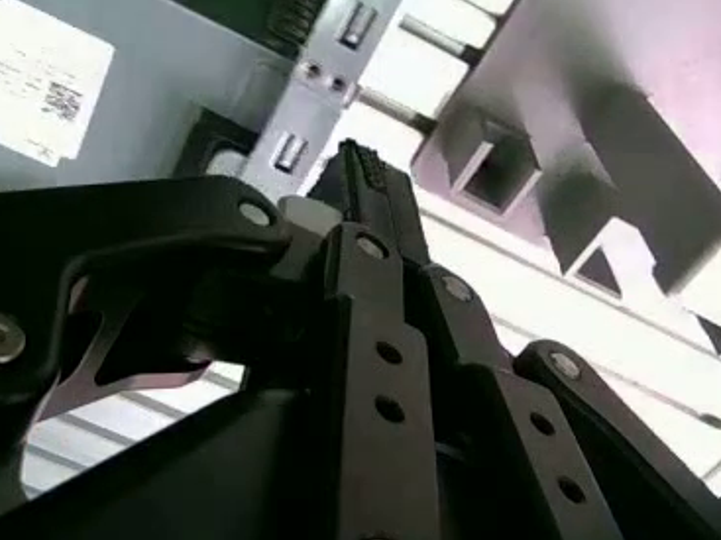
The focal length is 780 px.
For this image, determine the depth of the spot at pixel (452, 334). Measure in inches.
It's about 4.6 in away.

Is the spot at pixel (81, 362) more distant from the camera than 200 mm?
Nope.

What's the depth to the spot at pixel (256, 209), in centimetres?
It's 12.1 cm away.

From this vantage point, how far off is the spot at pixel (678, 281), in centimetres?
25.3 cm from the camera.

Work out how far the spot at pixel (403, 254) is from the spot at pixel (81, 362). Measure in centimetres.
I'd say 5.9 cm.

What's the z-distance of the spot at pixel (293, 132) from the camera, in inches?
Roughly 7.8 in.

